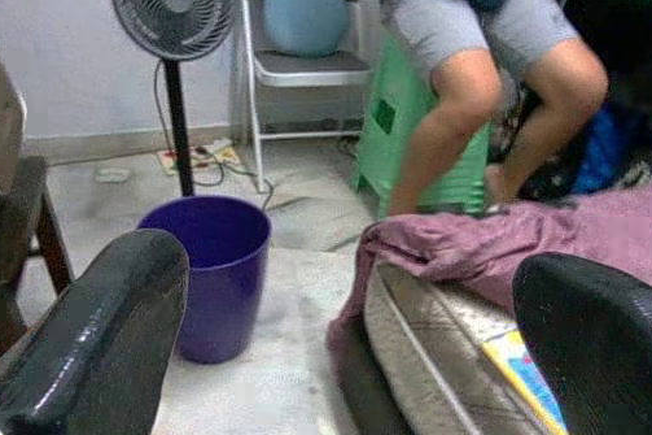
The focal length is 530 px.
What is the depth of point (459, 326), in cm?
67.1
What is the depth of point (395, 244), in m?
0.785
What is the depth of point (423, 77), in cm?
118.0
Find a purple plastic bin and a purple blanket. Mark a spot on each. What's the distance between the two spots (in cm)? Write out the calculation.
Purple plastic bin: at (223, 301), depth: about 96.8 cm
Purple blanket: at (642, 231), depth: about 85.7 cm
Difference in the image plane: about 71.8 cm
Depth difference = 96.8 - 85.7 = 11.1 cm
Total distance = sqrt(difference in the image plane^2 + depth difference^2) = sqrt(71.8^2 + 11.1^2) = 72.7 cm
